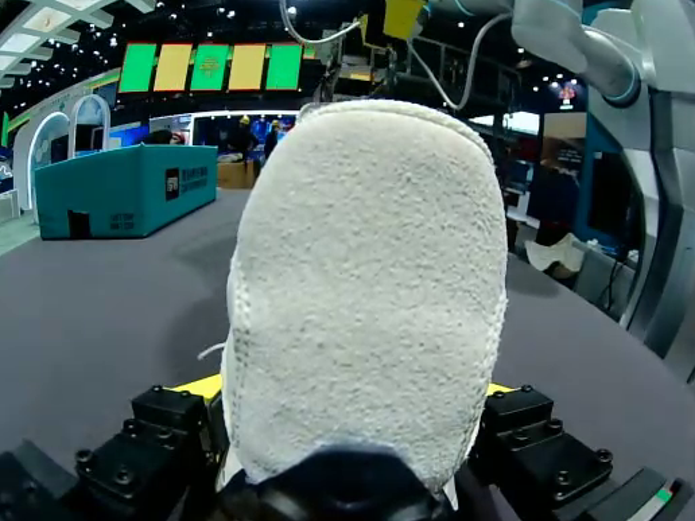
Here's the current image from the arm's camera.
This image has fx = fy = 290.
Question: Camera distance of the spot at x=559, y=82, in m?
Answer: Looks like 2.47m.

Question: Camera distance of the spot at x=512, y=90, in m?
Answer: Looks like 2.13m.

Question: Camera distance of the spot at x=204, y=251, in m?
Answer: Looks like 0.32m.

